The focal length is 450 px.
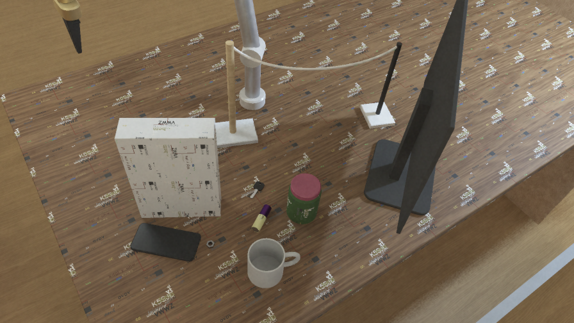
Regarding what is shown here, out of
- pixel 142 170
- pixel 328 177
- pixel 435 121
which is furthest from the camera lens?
pixel 328 177

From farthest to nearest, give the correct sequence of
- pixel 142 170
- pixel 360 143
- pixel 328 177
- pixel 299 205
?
pixel 360 143 > pixel 328 177 > pixel 299 205 > pixel 142 170

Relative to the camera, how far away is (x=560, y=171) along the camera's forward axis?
2.048m

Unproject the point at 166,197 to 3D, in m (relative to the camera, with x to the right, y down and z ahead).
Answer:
(-0.272, 0.082, 1.006)

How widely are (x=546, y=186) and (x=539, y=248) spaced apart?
0.309 m

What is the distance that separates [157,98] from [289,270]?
66.2 cm

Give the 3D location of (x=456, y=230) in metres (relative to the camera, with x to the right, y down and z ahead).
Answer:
(0.842, 0.342, 2.220)

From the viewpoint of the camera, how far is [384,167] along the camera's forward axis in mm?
1201

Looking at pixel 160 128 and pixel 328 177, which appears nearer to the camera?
pixel 160 128

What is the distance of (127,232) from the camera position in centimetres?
103.7

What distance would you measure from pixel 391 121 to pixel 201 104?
56.2cm

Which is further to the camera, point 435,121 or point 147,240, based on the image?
point 147,240

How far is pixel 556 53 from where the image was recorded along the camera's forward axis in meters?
1.607

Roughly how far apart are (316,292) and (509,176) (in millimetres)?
648

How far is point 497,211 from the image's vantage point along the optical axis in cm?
231.2

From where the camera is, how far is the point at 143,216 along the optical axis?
1058 millimetres

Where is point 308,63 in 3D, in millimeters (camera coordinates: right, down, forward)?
(71, -322, 1474)

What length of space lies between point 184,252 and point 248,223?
0.165m

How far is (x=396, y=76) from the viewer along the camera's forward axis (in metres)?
1.463

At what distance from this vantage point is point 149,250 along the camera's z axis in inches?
39.51

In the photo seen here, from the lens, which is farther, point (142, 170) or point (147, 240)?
point (147, 240)

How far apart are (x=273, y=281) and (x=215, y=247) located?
0.165m

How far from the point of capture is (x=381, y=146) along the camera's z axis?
124.9 cm
